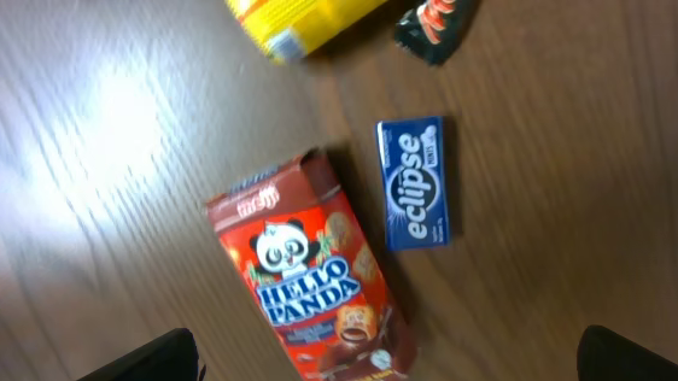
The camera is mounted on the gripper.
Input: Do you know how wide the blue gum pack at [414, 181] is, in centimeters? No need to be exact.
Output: Maybe 4 cm.
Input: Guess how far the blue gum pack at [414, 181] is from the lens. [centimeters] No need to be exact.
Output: 23 cm from the camera.
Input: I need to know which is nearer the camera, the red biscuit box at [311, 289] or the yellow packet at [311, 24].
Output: The yellow packet is nearer the lens.
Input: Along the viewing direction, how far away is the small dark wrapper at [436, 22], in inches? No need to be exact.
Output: Maybe 8 in.
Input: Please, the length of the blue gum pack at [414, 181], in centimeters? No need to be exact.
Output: Maybe 8 cm.
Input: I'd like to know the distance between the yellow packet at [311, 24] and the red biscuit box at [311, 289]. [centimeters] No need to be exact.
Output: Roughly 14 cm in a straight line.
